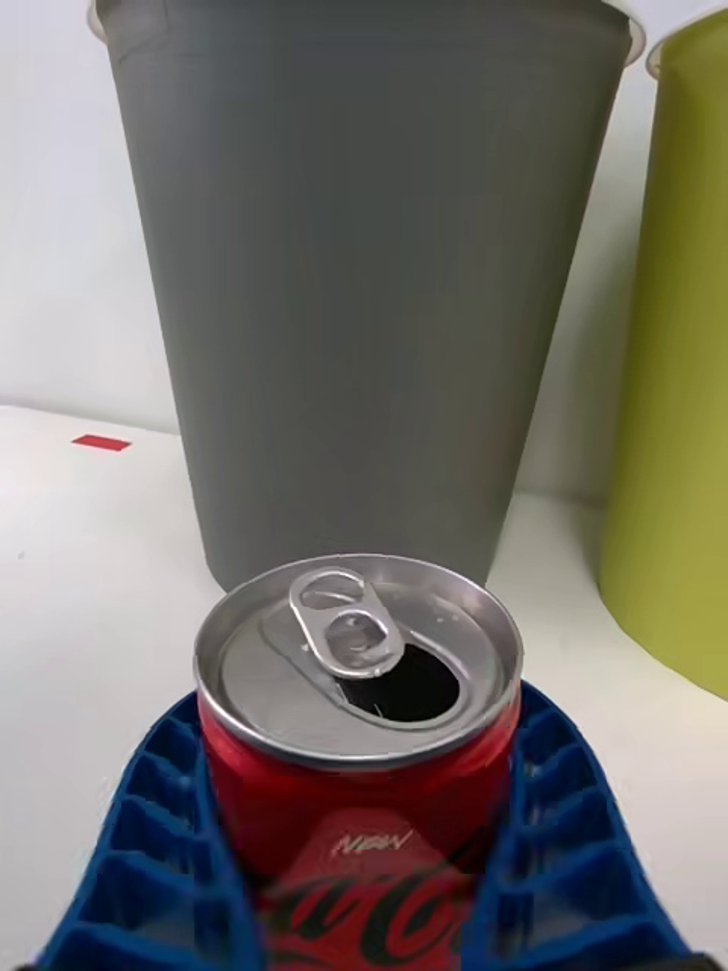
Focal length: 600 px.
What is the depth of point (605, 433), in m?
0.383
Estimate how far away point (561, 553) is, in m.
0.336
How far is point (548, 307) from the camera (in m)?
0.230
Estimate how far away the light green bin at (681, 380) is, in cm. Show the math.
Physical size ≈ 24.0 cm
Opposite edges: (662, 40), (662, 662)
Apparent size = 662 − 40 = 622 px
Distance from the camera = focal length × physical size / apparent size = 600 × 24.0 / 622 = 23.2 cm
